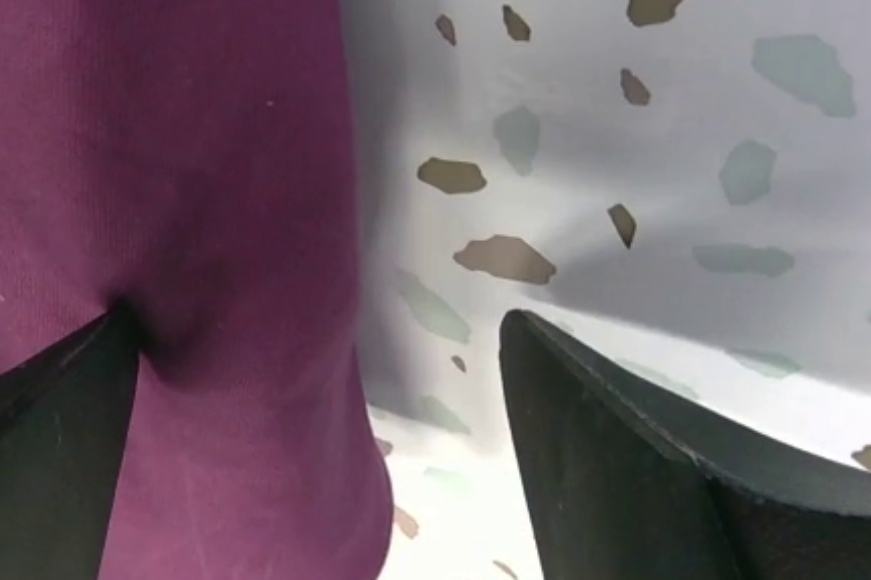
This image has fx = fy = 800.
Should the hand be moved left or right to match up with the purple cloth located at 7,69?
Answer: Left.
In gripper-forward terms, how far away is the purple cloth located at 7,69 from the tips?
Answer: 0.5 inches or so.
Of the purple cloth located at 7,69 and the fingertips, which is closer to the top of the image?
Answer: The purple cloth located at 7,69 is nearer the top of the image than the fingertips.
